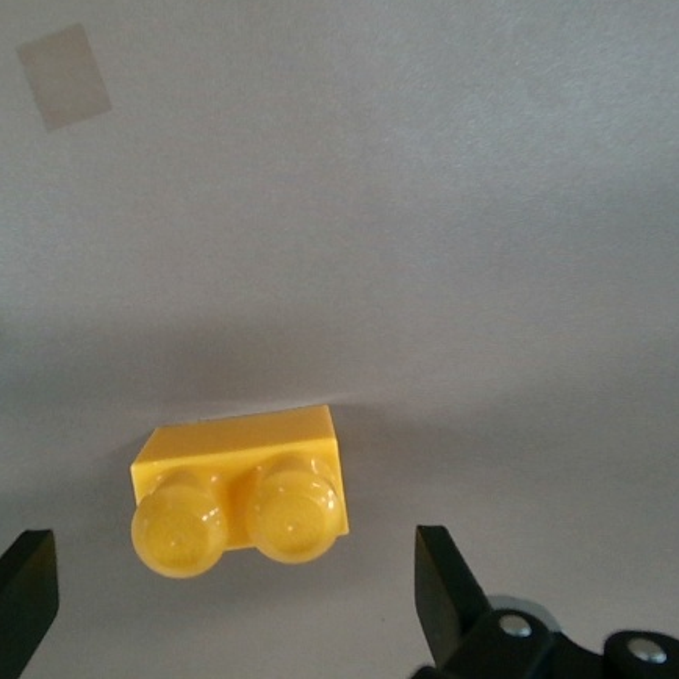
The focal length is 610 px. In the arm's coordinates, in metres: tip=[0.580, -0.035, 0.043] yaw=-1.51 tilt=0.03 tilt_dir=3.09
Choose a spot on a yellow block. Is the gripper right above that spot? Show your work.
Yellow block: at (226, 484)
Going straight down, the gripper lands at: (240, 531)
Gap right in the image ≈ -0.005 m
Gap up in the image ≈ 0.008 m
Image right, in the arm's axes = (cos(yaw), sin(yaw)) = (cos(-1.51), sin(-1.51)) = (0.061, -0.998)
Image up, in the arm's axes = (-sin(yaw), cos(yaw)) = (0.998, 0.061)
Move = gap right * image right + gap up * image up = -0.005 * (0.061, -0.998) + 0.008 * (0.998, 0.061) = (0.008, 0.005) m
Goal = tip + move = (0.580, -0.035) + (0.008, 0.005) = (0.588, -0.030) m
Distance to move = sqrt(0.008^2 + 0.005^2) = 0.009 m
Lined up (within 0.02 m)? 0.009 < 0.02, so yes
